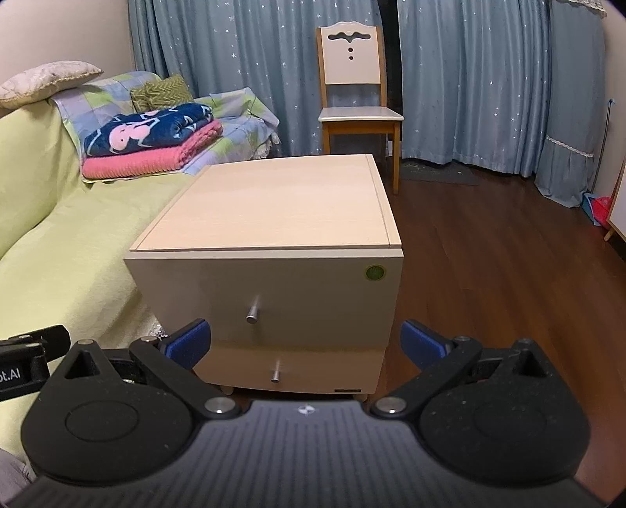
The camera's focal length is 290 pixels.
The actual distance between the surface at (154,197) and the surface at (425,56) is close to 58.3 inches.
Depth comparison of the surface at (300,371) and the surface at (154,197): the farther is the surface at (154,197).
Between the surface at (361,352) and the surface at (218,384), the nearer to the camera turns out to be the surface at (361,352).
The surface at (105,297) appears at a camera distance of 19.0 inches.
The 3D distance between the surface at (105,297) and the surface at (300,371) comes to 16.2 inches.
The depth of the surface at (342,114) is 46.7 inches.
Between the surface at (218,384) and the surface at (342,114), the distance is 45.1 inches.
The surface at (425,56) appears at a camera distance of 48.0 inches.
